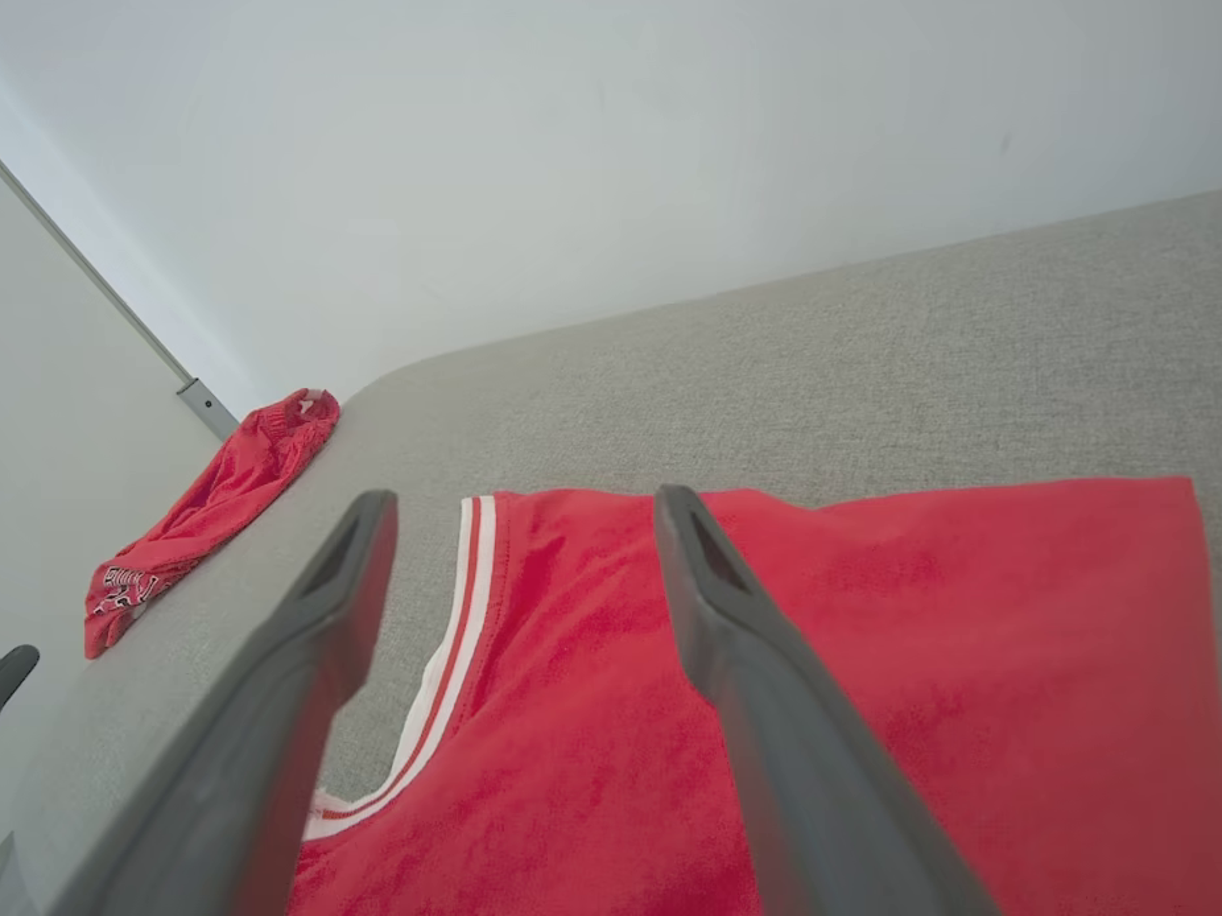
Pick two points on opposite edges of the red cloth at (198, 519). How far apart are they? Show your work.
Real size ≈ 28.8 cm
Endpoints: (84, 634), (325, 393)
Size in pixels = sqrt((325 - 84)^2 + (634 - 393)^2) = 341 px
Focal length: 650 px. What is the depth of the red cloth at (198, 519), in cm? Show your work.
Distance = focal length * real size / size in pixels = 650 * 28.8 / 341 = 54.9 cm
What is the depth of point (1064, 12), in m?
0.366
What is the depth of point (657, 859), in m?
0.153
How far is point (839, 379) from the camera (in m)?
0.280
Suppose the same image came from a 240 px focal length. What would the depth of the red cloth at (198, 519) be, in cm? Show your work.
Distance = focal length * real size / size in pixels = 240 * 28.8 / 341 = 20.3 cm
